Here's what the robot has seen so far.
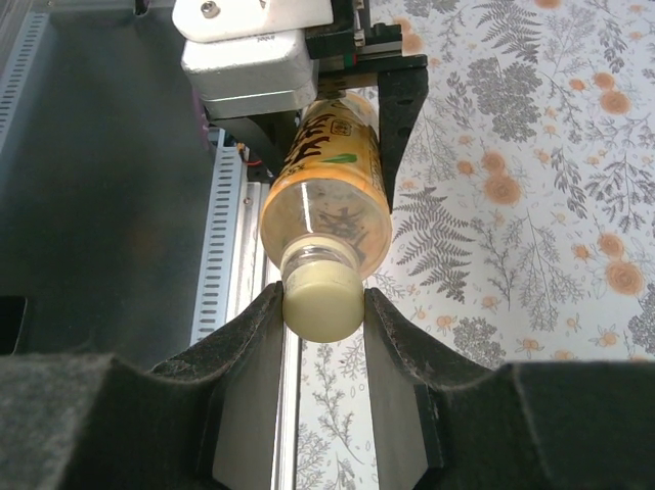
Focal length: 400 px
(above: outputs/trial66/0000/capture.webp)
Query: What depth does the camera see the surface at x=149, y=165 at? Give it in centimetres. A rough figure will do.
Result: 57 cm.
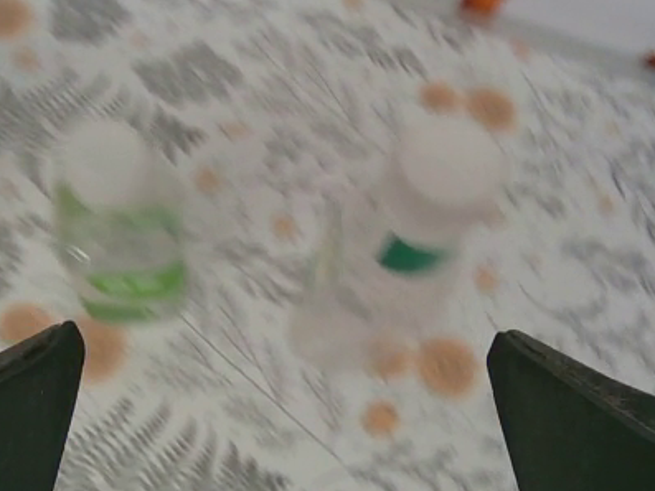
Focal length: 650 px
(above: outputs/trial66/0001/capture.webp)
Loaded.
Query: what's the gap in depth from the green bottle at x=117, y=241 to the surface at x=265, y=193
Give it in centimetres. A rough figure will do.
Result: 16 cm.
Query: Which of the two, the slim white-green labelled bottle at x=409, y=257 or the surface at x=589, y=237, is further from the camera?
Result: The surface at x=589, y=237.
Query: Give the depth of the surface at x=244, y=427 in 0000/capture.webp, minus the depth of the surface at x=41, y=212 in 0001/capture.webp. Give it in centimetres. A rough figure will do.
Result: -32 cm.
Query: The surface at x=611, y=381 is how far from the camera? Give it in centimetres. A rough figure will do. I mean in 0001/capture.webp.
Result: 11 cm.
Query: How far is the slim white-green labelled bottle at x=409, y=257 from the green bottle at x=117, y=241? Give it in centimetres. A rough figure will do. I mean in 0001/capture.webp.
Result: 12 cm.
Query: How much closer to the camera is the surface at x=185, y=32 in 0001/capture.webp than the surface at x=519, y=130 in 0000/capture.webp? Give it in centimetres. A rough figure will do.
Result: 8 cm.
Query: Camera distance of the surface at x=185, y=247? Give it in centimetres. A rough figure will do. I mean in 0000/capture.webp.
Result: 52 cm.
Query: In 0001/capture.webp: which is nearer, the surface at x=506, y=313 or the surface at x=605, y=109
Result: The surface at x=506, y=313.
